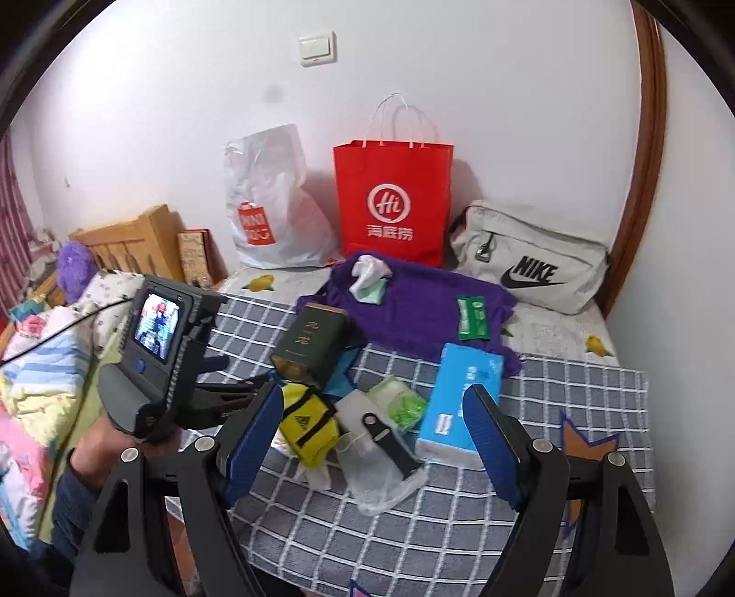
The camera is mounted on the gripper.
Question: Figure out whether the spot at (404,476) or the spot at (364,140) is nearer the camera.
Answer: spot at (404,476)

Question: Taking depth into account, what's the distance between the spot at (364,140) and the spot at (397,405) (millimetres)? Leave out the unit.
Answer: 560

Question: Q: distance between the spot at (404,476) and the black clip located at (393,450) (millimetres)? Leave out the unit.
Answer: 36

Question: distance camera the black clip located at (393,450)
I need it in millimetres. Leave out the unit.
Answer: 307

Question: Looking at this photo, what's the depth of the spot at (583,293) (millimetres)? Leave out the unit.
Answer: 486

Question: Work out how far the spot at (388,250) is from the camera's viewpoint. I need it in millimetres. Leave out the unit.
Answer: 611

